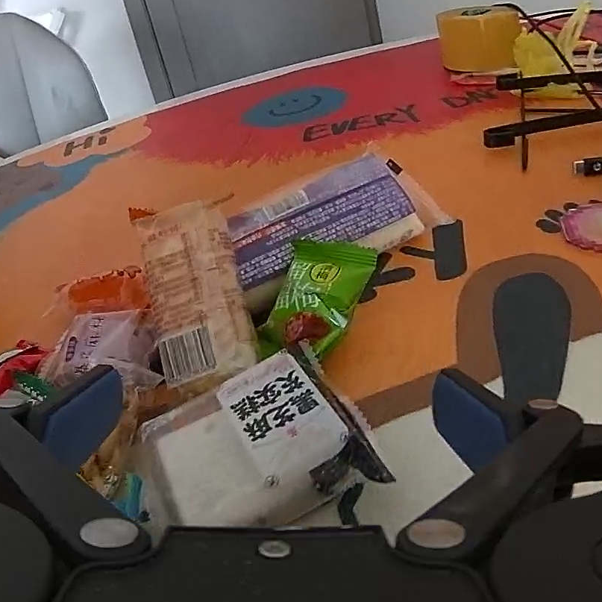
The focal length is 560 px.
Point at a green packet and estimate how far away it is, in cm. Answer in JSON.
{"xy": [323, 288], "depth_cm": 22.6}
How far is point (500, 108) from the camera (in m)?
0.40
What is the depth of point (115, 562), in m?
0.05
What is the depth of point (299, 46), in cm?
200.7
